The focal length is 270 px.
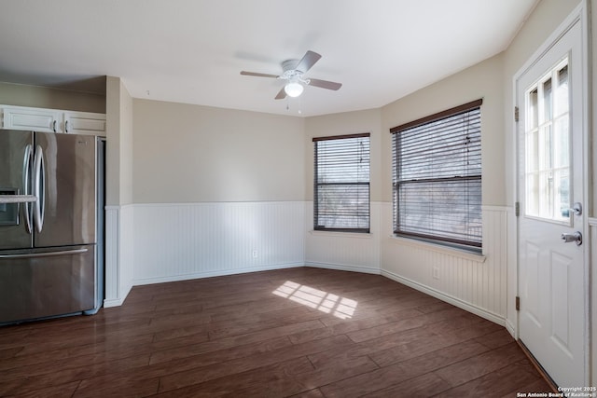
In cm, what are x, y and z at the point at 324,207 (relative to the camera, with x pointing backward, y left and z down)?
(-439, -42, 14)

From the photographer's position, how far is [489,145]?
253 cm

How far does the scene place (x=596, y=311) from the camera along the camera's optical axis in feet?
4.30

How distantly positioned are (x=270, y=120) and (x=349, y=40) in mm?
2200

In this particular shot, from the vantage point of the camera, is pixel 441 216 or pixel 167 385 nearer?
pixel 167 385

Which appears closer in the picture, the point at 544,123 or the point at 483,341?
the point at 544,123

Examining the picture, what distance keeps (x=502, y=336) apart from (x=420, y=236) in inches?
52.2

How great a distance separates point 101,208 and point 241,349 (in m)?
2.14

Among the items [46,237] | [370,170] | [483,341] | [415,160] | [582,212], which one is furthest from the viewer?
[370,170]

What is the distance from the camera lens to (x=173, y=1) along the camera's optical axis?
179cm

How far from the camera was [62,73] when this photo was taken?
283cm

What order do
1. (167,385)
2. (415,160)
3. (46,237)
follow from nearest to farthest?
(167,385) → (46,237) → (415,160)

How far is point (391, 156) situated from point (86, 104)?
400cm

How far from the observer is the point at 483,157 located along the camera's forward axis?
2582 mm

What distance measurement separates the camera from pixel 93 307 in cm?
272

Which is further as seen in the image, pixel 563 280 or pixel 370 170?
pixel 370 170

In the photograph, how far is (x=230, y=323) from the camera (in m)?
2.50

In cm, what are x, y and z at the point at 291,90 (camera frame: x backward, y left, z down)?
(-257, 7, -103)

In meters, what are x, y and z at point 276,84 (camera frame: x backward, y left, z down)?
(-3.14, 0.26, -1.34)

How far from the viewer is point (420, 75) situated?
9.48ft

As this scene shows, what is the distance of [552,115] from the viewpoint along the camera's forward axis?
67.0 inches

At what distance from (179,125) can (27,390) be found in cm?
305

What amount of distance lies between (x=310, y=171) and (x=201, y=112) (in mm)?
1861
